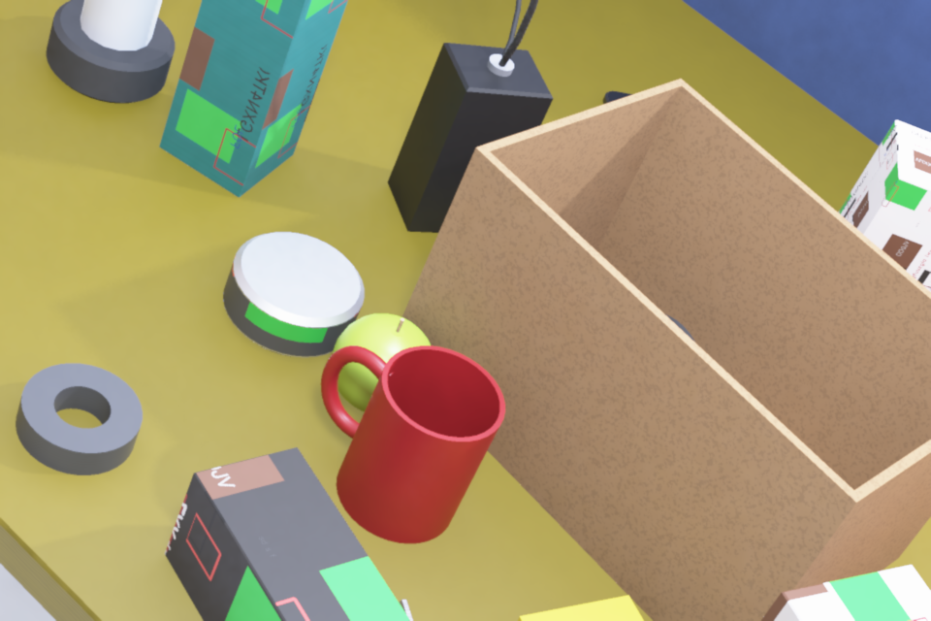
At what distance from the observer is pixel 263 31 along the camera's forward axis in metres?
1.143

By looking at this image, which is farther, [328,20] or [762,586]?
[328,20]

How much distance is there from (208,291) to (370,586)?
292 mm

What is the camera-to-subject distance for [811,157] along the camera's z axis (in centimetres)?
150.9

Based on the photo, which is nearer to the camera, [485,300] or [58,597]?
[58,597]

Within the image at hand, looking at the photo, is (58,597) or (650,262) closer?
(58,597)

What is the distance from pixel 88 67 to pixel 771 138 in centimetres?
58.5

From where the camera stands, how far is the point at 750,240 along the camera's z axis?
1.183m

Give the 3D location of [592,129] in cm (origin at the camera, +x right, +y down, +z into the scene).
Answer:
(7.9, -11.3, 113.4)

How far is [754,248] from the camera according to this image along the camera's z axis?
1182 millimetres

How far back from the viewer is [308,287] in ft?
3.692

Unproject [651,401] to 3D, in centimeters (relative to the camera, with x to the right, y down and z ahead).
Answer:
(10.5, 5.1, 101.9)

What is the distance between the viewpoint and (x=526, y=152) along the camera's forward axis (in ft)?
3.583

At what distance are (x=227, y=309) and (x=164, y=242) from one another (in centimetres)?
7.2

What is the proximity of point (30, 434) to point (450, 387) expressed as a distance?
9.43 inches

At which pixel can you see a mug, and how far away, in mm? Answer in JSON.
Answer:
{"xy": [404, 458], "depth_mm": 1002}

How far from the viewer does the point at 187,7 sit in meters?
1.362

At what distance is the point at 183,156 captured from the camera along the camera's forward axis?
1.225 metres
